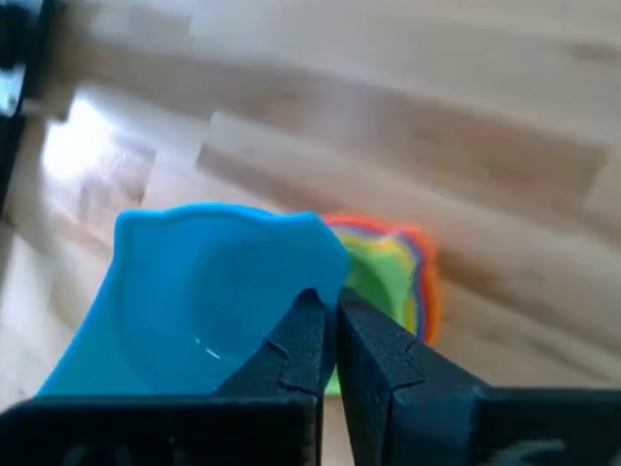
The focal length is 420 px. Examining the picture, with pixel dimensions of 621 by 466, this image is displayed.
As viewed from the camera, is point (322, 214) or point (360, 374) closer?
point (360, 374)

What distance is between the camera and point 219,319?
11.8 centimetres

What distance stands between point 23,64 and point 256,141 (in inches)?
9.88

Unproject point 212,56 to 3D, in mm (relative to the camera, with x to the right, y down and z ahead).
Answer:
(-70, -127, 297)

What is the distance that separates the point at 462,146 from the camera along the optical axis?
22.6 cm

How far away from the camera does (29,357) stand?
383mm

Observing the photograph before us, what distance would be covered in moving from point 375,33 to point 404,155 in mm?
76

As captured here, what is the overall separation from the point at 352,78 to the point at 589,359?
19.2cm

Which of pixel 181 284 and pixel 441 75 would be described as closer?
pixel 181 284

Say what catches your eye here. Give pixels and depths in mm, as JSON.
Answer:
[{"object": "teal-blue cup", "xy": [208, 302], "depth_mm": 117}]

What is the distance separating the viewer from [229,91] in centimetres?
29.0

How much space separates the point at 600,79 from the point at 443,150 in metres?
0.076

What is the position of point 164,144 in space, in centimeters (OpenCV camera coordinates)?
(-11.2, -6.8, 31.5)

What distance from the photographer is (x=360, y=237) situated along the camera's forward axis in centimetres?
18.4

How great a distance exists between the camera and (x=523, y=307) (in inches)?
8.35

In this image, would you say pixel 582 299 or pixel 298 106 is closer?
pixel 582 299

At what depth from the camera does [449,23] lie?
23.0 centimetres

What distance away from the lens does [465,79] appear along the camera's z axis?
0.740 ft
